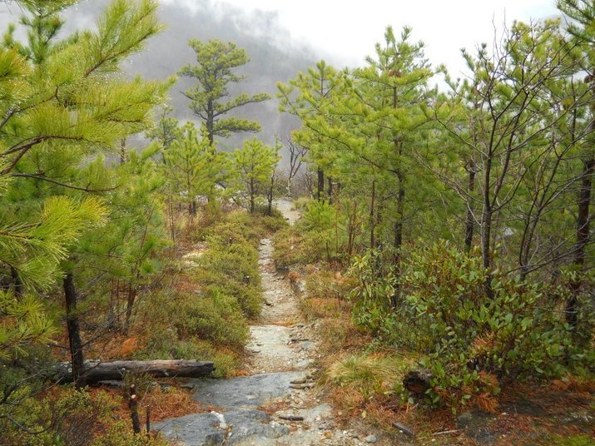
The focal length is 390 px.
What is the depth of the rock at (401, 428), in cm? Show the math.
Edge pixels: (392, 423), (413, 437)
Real size ≈ 26.2 cm
Size in pixels = √((413 − 392)² + (437 − 423)²) = 25 px
Distance = focal length × real size / size in pixels = 390 × 26.2 / 25 = 408.7 cm
